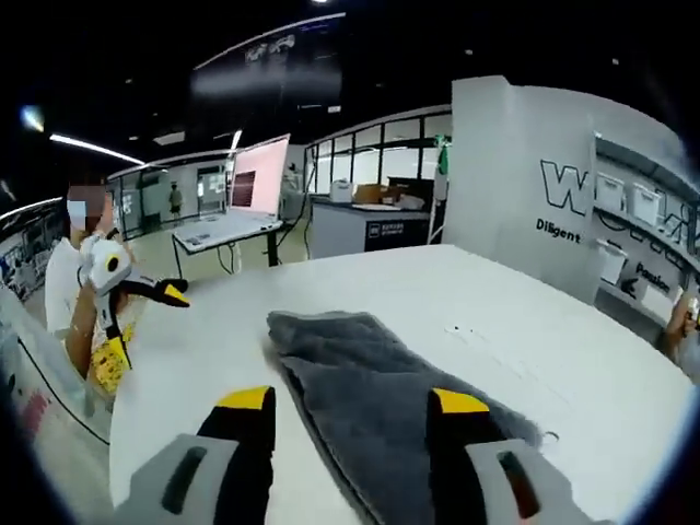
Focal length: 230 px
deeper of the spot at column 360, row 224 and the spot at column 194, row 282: The spot at column 360, row 224.
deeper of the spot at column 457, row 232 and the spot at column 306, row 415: The spot at column 457, row 232.
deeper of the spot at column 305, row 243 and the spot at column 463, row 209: The spot at column 305, row 243.
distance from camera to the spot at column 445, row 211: 2.66 m.
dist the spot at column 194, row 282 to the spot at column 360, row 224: 1.87 m.
